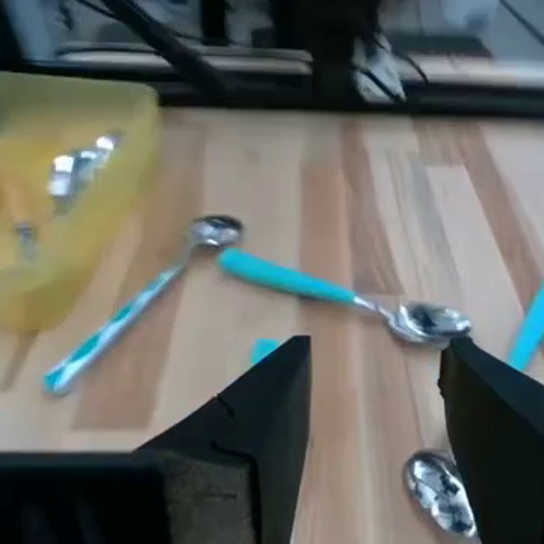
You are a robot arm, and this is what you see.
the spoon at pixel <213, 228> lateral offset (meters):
0.11 left
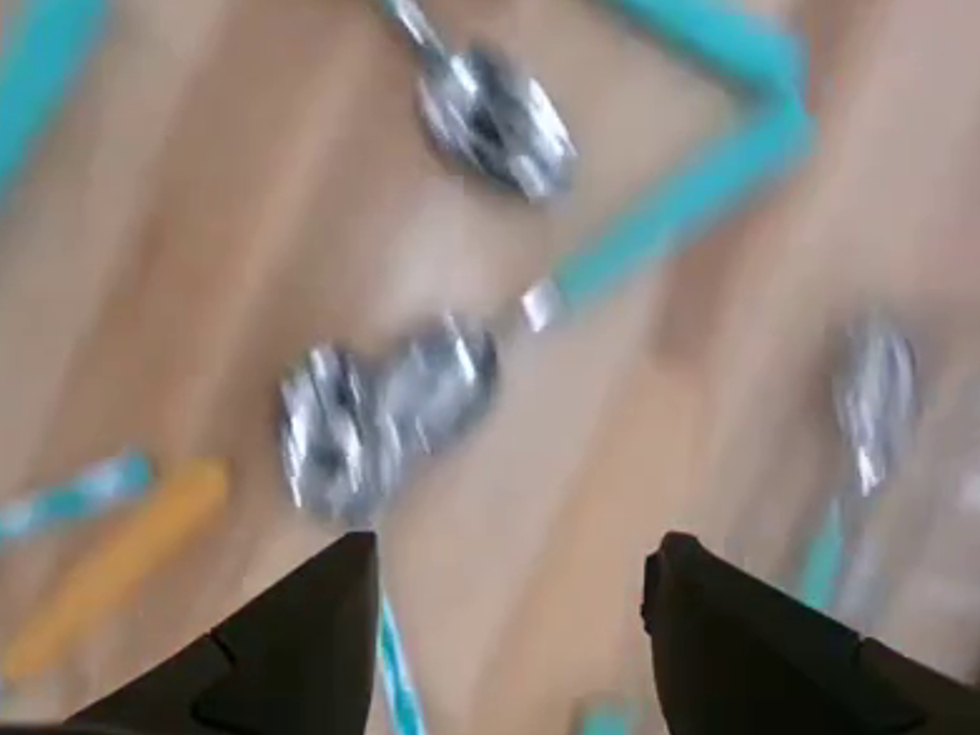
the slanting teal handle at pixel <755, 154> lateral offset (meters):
0.11 right
